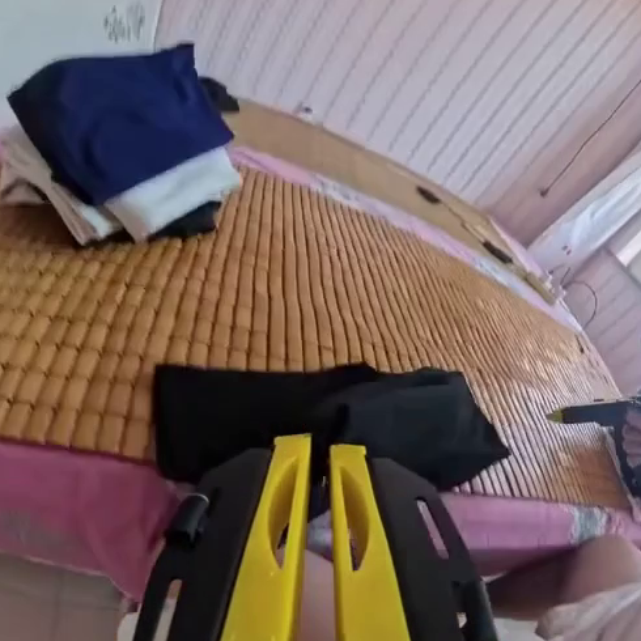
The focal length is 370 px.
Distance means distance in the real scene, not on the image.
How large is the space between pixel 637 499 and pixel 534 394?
559mm

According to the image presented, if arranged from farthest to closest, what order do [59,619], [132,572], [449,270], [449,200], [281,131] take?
[449,200], [281,131], [449,270], [59,619], [132,572]

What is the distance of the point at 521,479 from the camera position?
674 mm

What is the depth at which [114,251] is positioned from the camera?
649 millimetres

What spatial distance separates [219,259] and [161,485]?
0.492 m

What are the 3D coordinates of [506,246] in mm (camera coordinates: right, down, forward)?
(1239, -563, 2369)

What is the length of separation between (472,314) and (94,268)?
41.60 inches

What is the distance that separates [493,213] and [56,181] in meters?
3.173

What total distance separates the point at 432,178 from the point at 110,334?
110.77 inches

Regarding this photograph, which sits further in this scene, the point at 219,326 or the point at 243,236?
the point at 243,236

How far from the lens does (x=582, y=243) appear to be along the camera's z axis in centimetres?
270.7

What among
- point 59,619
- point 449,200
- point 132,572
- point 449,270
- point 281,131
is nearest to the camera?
point 132,572

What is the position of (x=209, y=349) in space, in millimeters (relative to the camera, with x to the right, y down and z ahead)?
(-173, 41, 567)

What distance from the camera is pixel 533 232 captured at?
307.4 cm

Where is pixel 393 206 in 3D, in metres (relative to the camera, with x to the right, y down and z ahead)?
(0.319, -0.528, 1.666)

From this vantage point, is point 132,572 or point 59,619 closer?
point 132,572

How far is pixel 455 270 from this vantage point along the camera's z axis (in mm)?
1412

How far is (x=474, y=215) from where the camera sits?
2560 mm

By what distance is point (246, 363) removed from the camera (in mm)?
580

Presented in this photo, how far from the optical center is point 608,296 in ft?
8.163

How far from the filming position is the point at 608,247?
2656 mm

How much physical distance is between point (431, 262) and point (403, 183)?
3.410 feet

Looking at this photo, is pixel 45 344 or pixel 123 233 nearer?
pixel 45 344
